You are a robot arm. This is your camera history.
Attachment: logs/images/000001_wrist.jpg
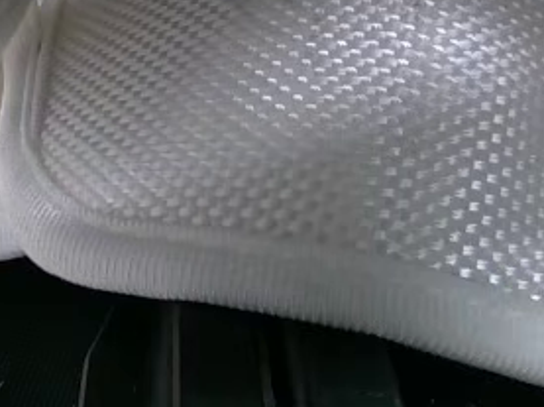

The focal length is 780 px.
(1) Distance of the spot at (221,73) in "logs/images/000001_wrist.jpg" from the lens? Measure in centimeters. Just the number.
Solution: 7.2
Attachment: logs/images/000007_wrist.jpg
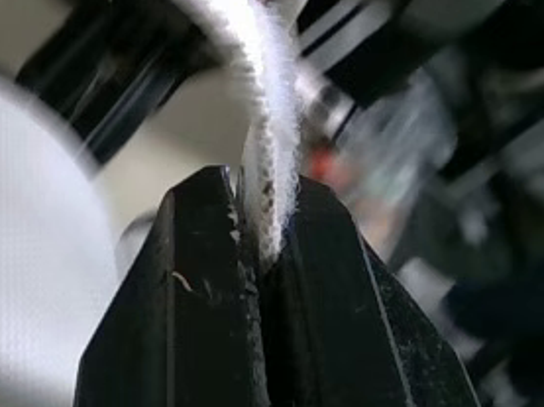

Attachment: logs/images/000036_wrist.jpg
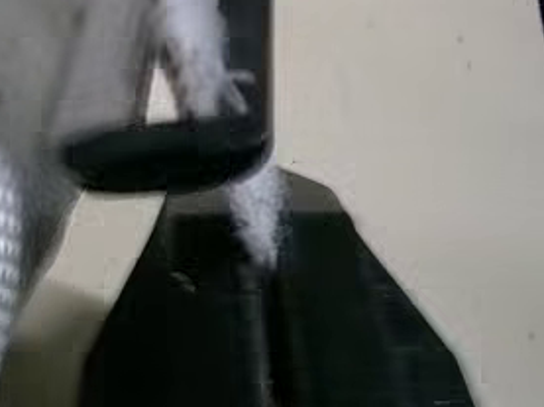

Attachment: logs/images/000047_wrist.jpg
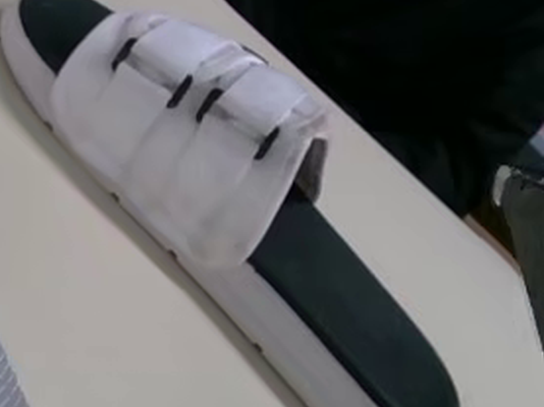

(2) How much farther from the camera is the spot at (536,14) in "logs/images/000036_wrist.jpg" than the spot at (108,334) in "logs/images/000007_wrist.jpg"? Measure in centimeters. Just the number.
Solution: 15.3
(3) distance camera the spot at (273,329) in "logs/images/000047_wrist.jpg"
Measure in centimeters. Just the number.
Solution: 31.5
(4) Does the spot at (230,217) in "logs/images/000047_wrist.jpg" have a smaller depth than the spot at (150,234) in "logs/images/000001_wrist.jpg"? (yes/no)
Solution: No
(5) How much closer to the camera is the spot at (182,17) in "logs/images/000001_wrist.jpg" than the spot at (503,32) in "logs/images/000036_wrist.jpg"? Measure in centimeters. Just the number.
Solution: 13.1
